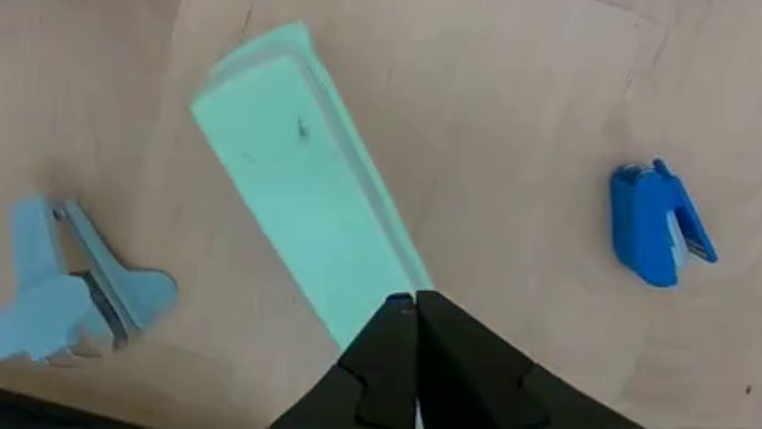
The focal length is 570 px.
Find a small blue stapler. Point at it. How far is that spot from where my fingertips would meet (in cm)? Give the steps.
Where the fingertips would meet: pixel (413, 315), depth ≈ 10.9 cm
Small blue stapler: pixel (656, 226), depth ≈ 17.3 cm
Forward = object depth - fingertip depth = 17.3 - 10.9 = 6.4 cm
Right of the fingertips ≈ 8.1 cm
Down from the fingertips ≈ -1.6 cm
Straight-line distance = √(forward² + right² + down²) = √(6.4² + 8.1² + (-1.6)²) = 10.4 cm
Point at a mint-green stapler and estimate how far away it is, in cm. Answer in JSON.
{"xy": [303, 177], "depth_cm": 14.0}
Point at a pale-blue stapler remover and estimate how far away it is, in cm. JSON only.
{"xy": [65, 288], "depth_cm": 16.0}
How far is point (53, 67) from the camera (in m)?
0.180
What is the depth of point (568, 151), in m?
0.186
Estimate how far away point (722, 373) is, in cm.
21.2
